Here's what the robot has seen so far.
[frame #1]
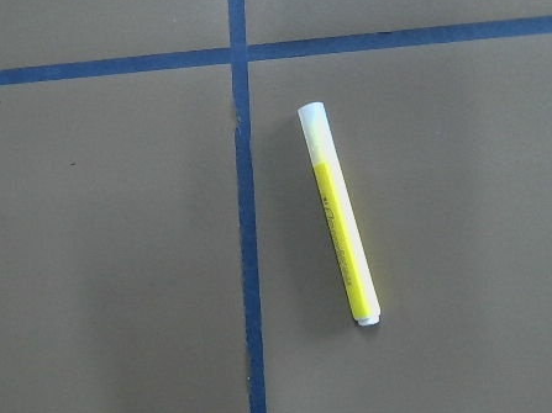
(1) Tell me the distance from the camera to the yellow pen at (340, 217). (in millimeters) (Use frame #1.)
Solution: 332
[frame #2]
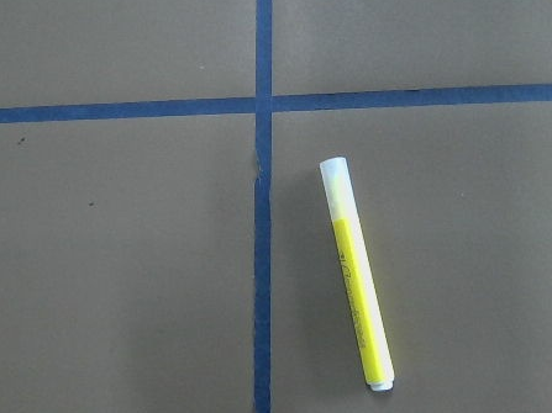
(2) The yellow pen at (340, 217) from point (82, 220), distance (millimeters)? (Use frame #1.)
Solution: 161
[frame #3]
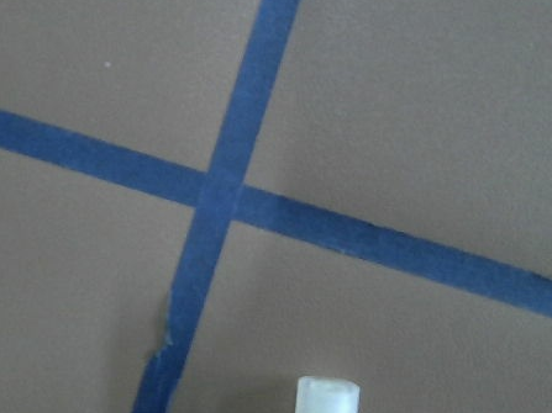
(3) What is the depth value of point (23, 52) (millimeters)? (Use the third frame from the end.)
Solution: 366
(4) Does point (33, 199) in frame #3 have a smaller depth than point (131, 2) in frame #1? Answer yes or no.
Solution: Yes
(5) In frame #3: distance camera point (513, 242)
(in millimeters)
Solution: 155
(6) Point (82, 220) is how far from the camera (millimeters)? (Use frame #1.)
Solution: 357
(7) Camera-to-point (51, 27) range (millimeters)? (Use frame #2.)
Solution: 376
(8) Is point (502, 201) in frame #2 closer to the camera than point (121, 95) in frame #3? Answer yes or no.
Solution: No
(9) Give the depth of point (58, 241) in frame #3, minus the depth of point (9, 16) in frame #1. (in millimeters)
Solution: -214
